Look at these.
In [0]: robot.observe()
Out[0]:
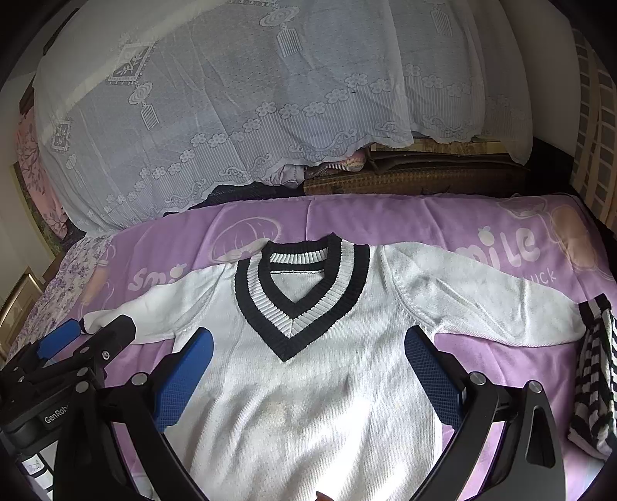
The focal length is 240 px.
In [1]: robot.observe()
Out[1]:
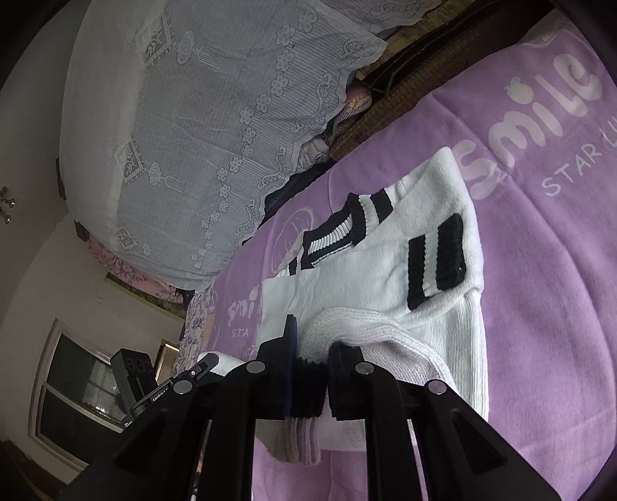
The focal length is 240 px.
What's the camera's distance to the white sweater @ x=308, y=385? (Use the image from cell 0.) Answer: It's roughly 240 mm from the lens.
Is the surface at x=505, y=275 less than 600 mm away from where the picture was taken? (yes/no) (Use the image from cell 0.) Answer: yes
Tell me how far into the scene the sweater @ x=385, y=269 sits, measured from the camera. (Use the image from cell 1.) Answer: 235 mm or so.
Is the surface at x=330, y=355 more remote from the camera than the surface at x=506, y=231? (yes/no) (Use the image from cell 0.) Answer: no
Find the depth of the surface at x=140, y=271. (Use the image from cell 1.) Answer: 1441 mm.
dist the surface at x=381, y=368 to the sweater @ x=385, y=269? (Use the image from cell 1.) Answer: Just about 167 mm.
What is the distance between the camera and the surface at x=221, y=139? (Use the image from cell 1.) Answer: 562 mm, roughly.
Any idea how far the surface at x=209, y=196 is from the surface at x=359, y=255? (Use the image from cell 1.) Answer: Straight line: 634 mm.
